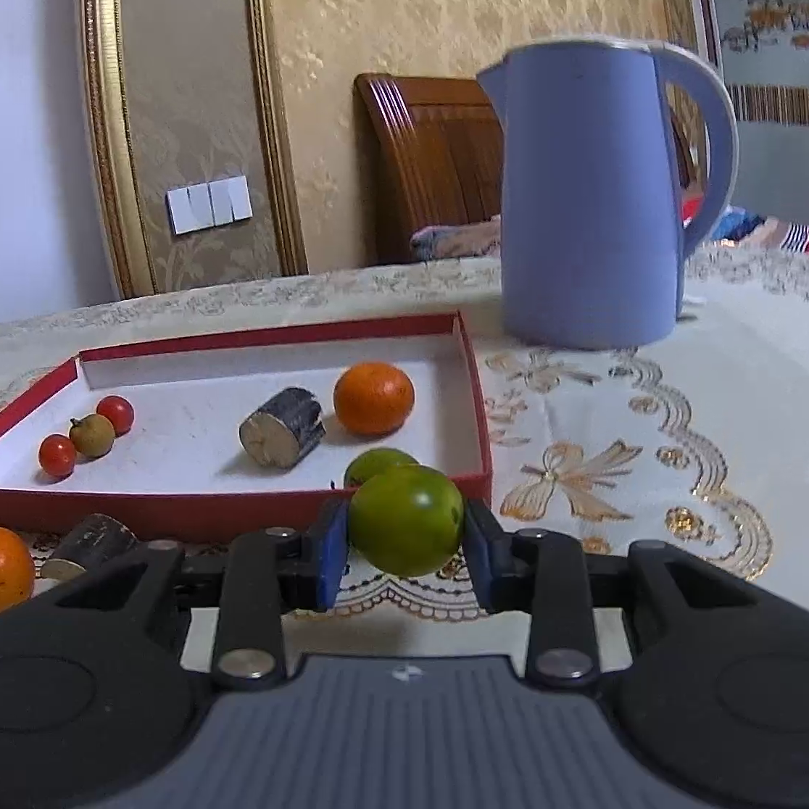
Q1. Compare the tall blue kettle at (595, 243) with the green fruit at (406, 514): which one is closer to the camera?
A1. the green fruit

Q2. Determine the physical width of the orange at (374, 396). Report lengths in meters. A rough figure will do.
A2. approximately 0.04 m

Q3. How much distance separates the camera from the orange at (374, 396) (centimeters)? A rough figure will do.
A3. approximately 29 cm

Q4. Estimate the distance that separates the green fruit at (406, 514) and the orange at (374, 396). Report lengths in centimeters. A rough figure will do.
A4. approximately 16 cm

